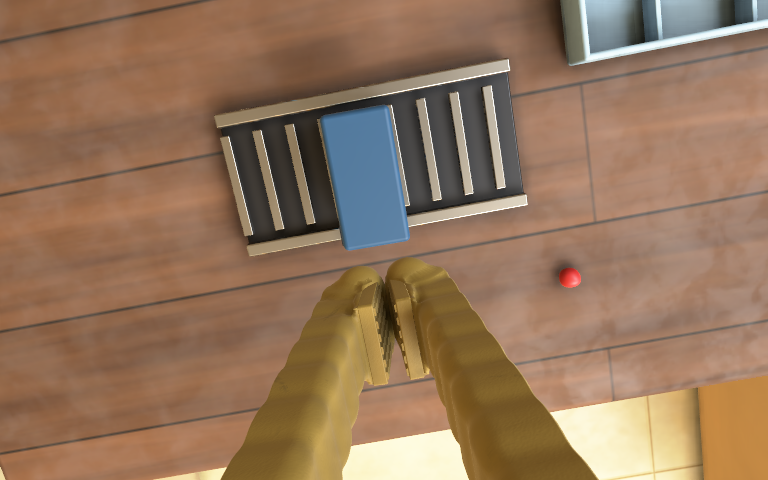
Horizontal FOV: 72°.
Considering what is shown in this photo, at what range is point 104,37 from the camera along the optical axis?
17.05 inches

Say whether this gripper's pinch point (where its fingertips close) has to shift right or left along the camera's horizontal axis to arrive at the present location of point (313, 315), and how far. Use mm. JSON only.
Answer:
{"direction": "left", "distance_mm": 29}

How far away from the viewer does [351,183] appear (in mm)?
382

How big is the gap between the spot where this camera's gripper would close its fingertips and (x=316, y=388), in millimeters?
92

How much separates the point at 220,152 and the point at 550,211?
289mm

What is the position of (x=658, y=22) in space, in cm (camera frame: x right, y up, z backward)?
(20.9, 16.6, -40.5)

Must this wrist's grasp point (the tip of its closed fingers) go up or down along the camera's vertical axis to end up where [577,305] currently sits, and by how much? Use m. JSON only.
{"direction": "down", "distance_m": 0.029}

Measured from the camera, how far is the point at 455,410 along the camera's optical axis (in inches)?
5.09

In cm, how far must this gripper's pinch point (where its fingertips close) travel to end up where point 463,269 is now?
25.4

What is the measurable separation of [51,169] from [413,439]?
123.1cm

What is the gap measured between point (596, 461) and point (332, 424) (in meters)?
1.572

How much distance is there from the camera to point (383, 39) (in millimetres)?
434

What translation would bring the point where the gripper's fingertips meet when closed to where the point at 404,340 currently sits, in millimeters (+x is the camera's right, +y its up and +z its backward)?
(5, -6, 35)

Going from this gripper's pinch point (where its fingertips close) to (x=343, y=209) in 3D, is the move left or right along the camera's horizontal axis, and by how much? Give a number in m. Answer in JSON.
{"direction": "left", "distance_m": 0.032}

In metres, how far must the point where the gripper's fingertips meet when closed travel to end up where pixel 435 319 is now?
0.059

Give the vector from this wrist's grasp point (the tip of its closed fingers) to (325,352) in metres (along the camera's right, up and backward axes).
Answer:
(-0.021, -0.004, 0.068)

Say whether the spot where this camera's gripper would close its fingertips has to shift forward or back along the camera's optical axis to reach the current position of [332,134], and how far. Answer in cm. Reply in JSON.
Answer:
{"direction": "forward", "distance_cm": 14.3}

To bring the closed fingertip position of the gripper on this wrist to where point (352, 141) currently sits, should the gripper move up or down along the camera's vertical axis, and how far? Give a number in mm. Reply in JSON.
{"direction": "up", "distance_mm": 100}

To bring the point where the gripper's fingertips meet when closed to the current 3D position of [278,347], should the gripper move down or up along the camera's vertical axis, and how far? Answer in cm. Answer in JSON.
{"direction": "down", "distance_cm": 6.9}

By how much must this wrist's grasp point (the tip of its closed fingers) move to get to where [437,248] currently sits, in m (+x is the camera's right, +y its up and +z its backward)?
(0.045, 0.023, -0.240)
